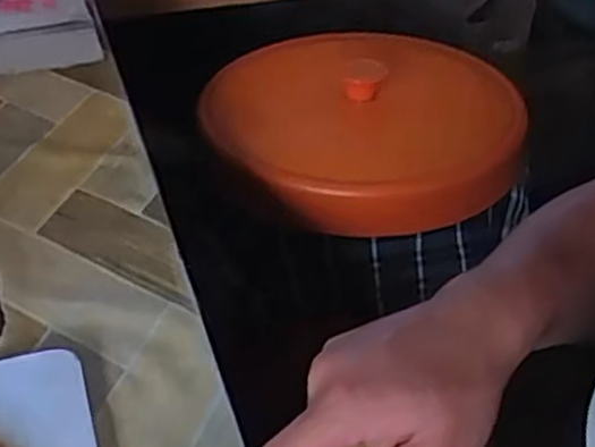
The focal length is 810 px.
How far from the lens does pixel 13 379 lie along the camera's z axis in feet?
1.40

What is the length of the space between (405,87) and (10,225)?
42.3 cm

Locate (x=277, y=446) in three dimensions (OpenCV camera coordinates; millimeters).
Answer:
(-8, 87, 317)

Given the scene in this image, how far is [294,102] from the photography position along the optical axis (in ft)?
2.68

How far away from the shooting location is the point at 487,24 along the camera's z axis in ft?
4.38

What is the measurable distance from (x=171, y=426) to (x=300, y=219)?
0.33m

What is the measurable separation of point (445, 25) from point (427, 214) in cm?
70.0

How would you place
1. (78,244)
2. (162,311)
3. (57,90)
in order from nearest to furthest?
(162,311)
(78,244)
(57,90)

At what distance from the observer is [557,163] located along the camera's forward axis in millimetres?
1576

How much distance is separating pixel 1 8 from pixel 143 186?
9.90 inches

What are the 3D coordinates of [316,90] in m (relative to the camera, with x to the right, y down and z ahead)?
(0.020, -0.137, 0.832)

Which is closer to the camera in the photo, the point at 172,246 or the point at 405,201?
the point at 172,246

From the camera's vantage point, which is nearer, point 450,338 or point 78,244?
point 450,338

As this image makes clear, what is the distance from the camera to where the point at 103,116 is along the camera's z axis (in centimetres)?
63.4

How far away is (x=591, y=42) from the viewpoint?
160.0 cm

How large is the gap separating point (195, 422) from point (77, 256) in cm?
15.8

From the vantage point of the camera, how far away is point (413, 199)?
2.342ft

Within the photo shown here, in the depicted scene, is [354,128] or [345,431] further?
[354,128]

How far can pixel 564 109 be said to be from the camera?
5.092ft

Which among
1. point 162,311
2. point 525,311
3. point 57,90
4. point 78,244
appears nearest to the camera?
point 525,311

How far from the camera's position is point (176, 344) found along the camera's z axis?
0.46 m

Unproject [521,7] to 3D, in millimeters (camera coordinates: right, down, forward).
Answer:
(371, -357, 1332)
